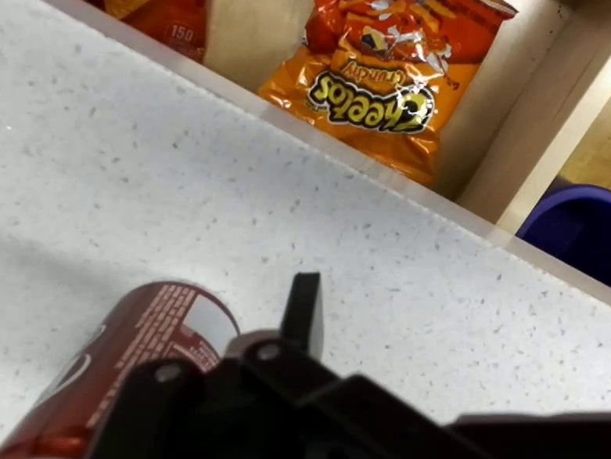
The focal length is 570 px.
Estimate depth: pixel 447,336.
around 245 mm
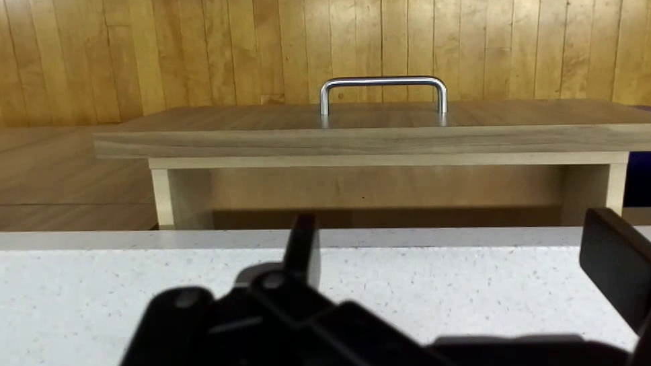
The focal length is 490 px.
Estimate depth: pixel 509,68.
around 1086 mm
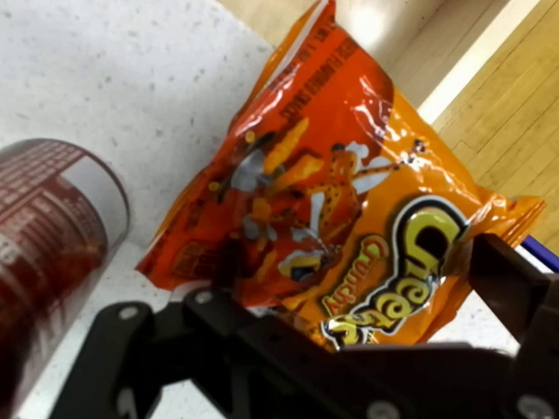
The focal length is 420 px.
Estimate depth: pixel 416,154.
around 135 mm
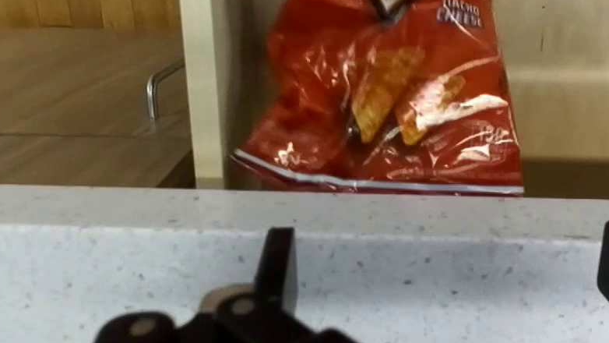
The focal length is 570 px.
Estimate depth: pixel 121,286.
around 208 mm
